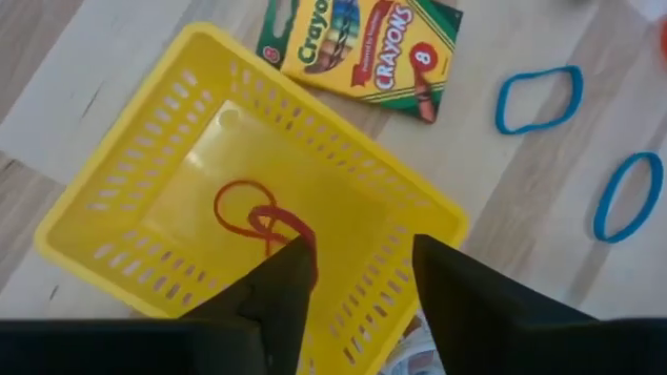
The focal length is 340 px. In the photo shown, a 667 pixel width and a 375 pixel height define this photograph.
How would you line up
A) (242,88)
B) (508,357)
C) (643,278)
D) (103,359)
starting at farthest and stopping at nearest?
(643,278) > (242,88) > (508,357) > (103,359)

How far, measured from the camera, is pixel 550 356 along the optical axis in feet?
0.16

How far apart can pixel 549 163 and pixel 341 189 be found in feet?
0.49

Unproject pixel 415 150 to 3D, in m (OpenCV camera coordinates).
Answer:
(0.052, -0.023, 0.216)

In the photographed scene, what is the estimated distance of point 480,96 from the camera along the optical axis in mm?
223

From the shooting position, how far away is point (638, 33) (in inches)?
9.59

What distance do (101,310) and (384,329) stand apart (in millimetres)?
155

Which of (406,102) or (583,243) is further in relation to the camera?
(583,243)

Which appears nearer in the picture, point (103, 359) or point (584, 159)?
point (103, 359)

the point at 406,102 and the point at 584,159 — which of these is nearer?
the point at 406,102

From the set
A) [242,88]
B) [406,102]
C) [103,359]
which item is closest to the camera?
[103,359]

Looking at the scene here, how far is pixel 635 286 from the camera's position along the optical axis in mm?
252

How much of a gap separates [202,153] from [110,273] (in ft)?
0.25

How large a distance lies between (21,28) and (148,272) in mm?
144

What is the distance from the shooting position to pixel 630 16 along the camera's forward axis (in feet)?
0.79

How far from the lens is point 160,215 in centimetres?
18.5

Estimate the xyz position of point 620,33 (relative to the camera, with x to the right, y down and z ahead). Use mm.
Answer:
(205, -111, 241)

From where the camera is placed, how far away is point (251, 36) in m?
0.20

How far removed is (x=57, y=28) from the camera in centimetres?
17.8

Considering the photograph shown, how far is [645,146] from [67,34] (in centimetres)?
38.1

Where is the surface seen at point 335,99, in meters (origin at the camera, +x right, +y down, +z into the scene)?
(0.001, -0.053, 0.205)

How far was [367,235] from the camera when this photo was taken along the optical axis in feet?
0.69

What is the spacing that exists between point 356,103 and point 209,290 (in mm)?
134
